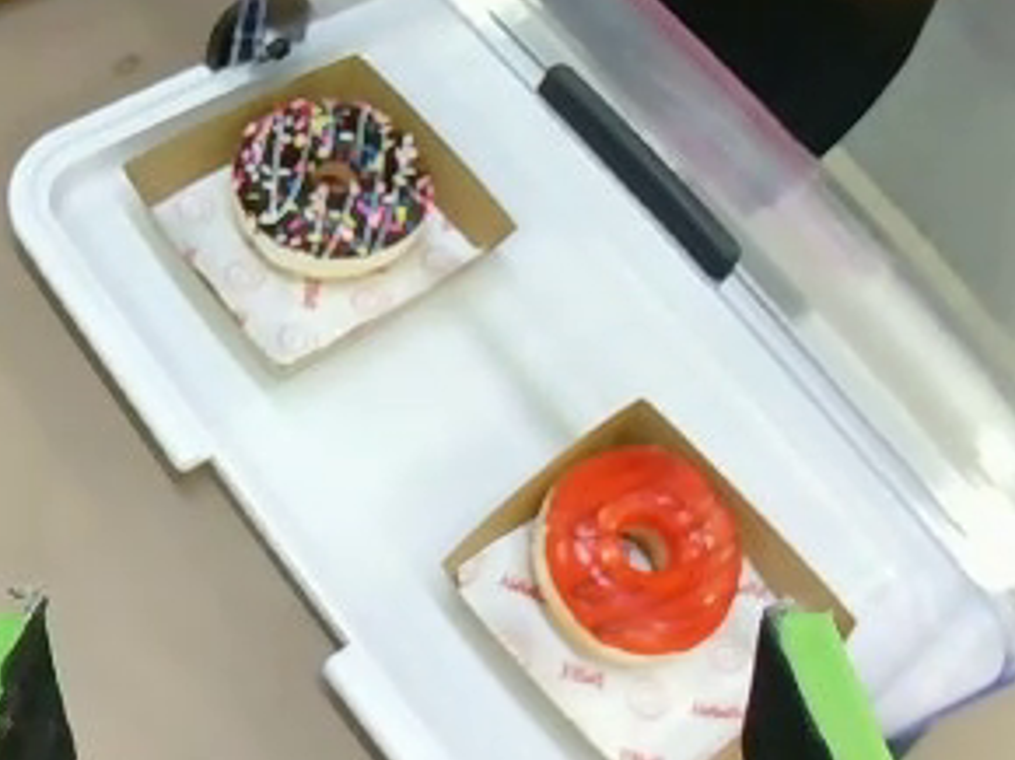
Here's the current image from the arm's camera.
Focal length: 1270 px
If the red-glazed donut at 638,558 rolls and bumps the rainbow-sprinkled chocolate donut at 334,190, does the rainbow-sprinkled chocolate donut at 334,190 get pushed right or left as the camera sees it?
left
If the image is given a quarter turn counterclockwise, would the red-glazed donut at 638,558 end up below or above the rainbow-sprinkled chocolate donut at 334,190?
above
